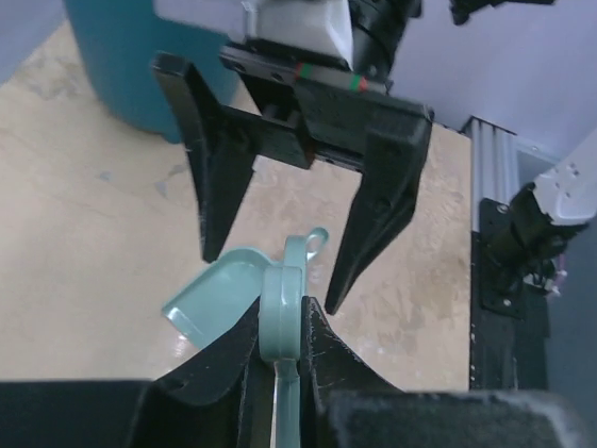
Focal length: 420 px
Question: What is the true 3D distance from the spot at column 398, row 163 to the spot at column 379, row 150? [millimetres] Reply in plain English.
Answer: It comes to 10mm.

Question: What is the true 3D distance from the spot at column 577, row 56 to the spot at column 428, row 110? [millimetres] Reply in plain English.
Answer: It comes to 661mm.

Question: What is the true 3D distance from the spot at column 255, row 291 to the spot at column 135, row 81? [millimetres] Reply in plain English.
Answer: It comes to 281mm.

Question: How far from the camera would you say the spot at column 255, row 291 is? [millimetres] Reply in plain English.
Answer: 506mm or so.

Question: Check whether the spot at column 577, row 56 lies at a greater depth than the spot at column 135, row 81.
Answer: yes

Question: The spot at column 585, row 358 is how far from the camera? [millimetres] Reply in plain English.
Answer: About 569mm.

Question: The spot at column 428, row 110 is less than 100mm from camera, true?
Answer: no

